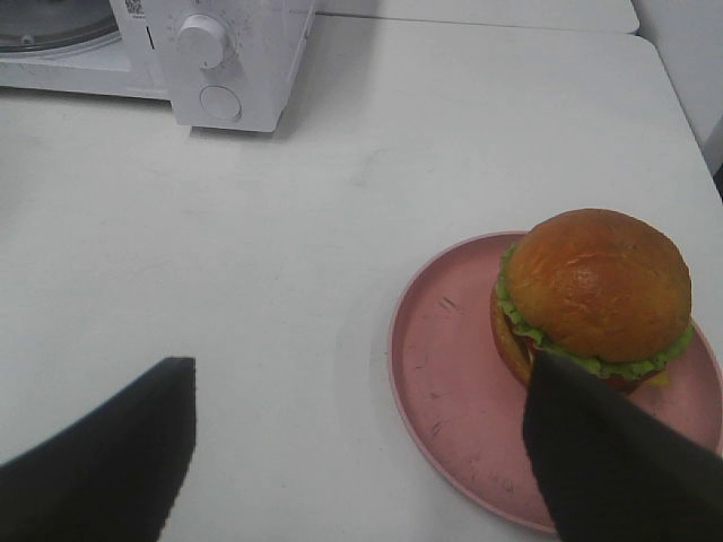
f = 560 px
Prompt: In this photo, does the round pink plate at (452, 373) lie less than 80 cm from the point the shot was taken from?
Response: Yes

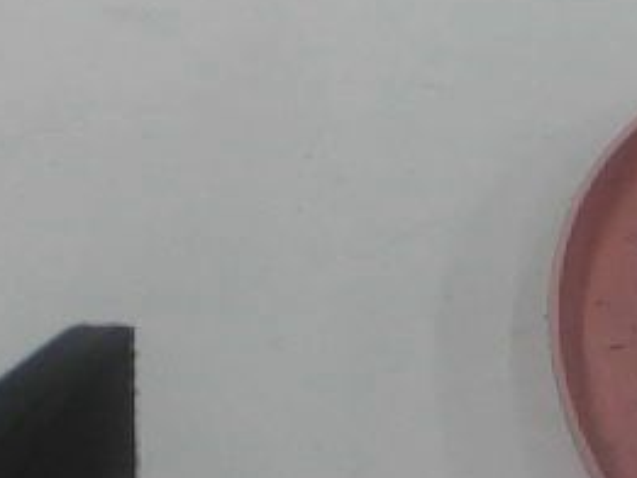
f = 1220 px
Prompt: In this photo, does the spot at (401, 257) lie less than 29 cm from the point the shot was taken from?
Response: No

